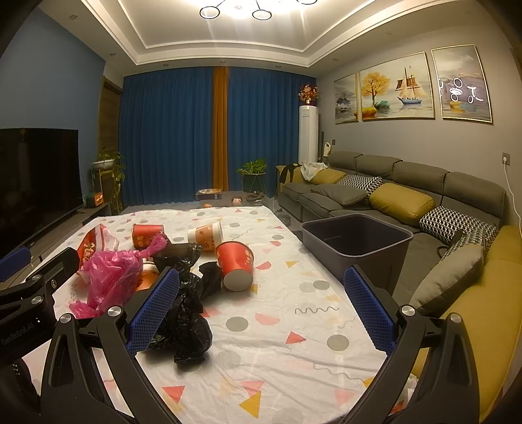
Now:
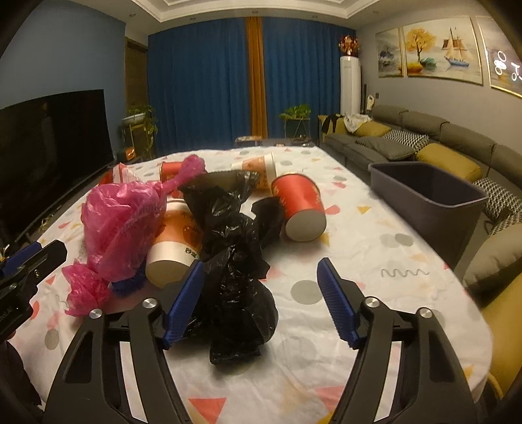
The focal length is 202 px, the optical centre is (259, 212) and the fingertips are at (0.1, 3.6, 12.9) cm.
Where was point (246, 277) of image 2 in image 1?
[192, 312]
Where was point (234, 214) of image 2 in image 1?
[185, 274]
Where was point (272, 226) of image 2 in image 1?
[213, 282]
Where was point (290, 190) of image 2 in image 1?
[227, 255]
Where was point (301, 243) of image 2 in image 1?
[236, 292]
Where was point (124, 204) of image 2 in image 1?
[117, 266]
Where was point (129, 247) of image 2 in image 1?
[121, 294]
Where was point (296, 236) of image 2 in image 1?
[231, 287]
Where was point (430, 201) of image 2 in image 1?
[342, 254]
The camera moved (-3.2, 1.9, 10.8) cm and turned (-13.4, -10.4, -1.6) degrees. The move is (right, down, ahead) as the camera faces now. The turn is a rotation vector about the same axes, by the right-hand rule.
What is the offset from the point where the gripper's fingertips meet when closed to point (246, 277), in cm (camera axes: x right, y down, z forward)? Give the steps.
Same point in image 1: (192, 312)
Lens distortion: too large to triangulate
Depth ≈ 12.3 cm
Right of the camera = (x − centre x) × depth / focal length = (246 − 259) × 12.3 / 202 = -0.8 cm
Down from the camera = (y − centre y) × depth / focal length = (277 − 212) × 12.3 / 202 = 4.0 cm
Offset = (right, down, depth) − fingertips = (-0.8, 4.0, 12.3) − (0.1, 3.6, 12.9) = (-0.9, 0.4, -0.6) cm
Would closing now pinch that exact spot? yes
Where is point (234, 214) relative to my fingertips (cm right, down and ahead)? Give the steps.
Same point in image 1: (185, 274)
Lens distortion: small
Without the rotation = (185, 274) rotated by (13.4, 10.4, 1.6) degrees = (226, 222)
Parallax in x = 226 − 234 = -8 px, too small to triangulate
Depth ≈ 16.2 cm
Right of the camera = (x − centre x) × depth / focal length = (234 − 259) × 16.2 / 202 = -2.0 cm
Down from the camera = (y − centre y) × depth / focal length = (214 − 212) × 16.2 / 202 = 0.2 cm
Offset = (right, down, depth) − fingertips = (-2.0, 0.2, 16.2) − (0.1, 3.6, 12.9) = (-2.1, -3.4, 3.3) cm
Would closing now pinch that exact spot? no
